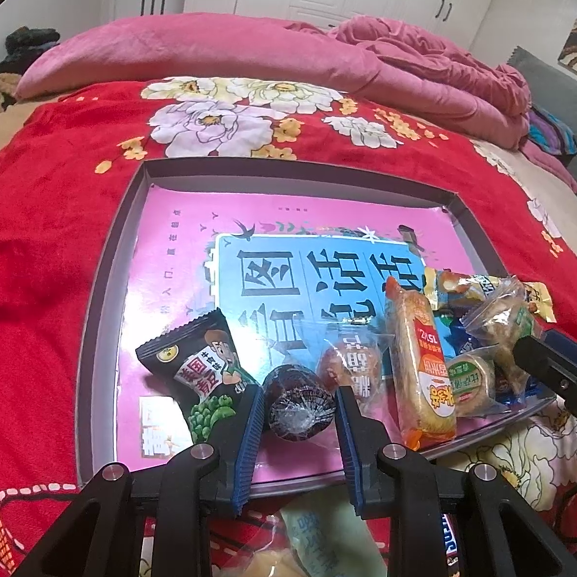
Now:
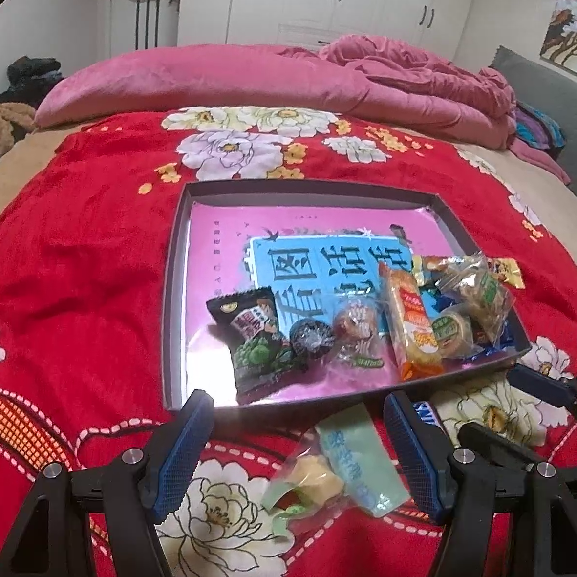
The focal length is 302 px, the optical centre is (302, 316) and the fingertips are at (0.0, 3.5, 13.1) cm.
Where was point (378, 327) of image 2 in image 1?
[380, 374]
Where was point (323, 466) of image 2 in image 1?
[288, 566]
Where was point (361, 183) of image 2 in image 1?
[366, 170]
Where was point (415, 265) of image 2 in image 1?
[427, 281]
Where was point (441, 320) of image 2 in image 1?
[460, 366]
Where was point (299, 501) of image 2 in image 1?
out of view
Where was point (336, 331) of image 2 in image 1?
[323, 382]
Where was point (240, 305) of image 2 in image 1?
[183, 350]
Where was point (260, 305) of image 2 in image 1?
[209, 344]
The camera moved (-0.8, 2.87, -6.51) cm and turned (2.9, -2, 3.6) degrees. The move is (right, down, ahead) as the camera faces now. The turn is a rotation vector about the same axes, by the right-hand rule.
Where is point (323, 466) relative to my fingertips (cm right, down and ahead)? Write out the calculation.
In image 1: (288, 566)
Lens distortion: too large to triangulate
Depth ≈ 15.9 cm
Right of the camera ≈ 1.2 cm
Down from the camera ≈ 8.6 cm
From the fingertips = (right, down, depth) − fingertips = (1.2, 8.6, 15.9) − (0.0, 3.5, 13.1) = (1.2, 5.1, 2.8) cm
If I closed now, would that point be between the fingertips? no
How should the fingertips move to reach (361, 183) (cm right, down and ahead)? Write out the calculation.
In image 1: (366, 170)
Lens distortion: too large to triangulate
Depth ≈ 31.2 cm
Right of the camera ≈ 6.7 cm
Down from the camera ≈ -15.0 cm
From the fingertips = (right, down, depth) − fingertips = (6.7, -15.0, 31.2) − (0.0, 3.5, 13.1) = (6.7, -18.5, 18.1) cm
If I closed now, would that point be between the fingertips? no
